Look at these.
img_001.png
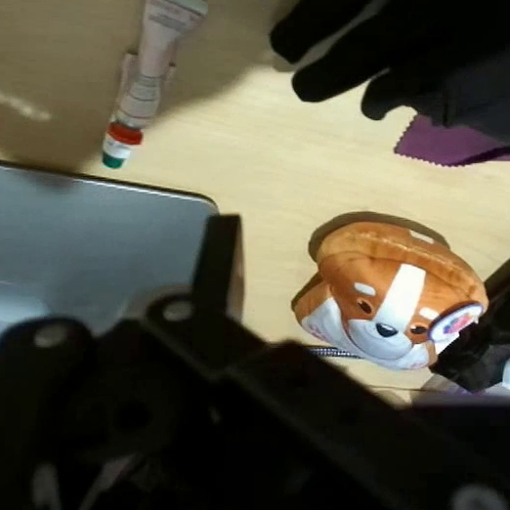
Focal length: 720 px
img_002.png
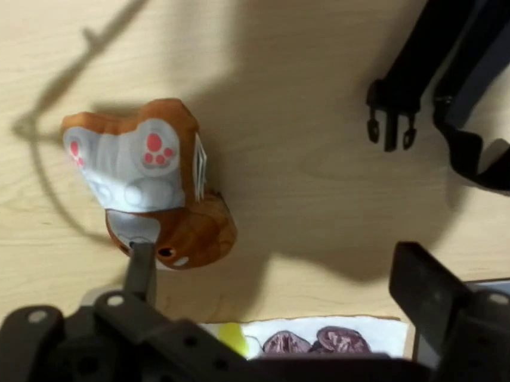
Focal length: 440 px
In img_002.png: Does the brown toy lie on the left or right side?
left

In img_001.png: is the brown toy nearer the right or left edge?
right

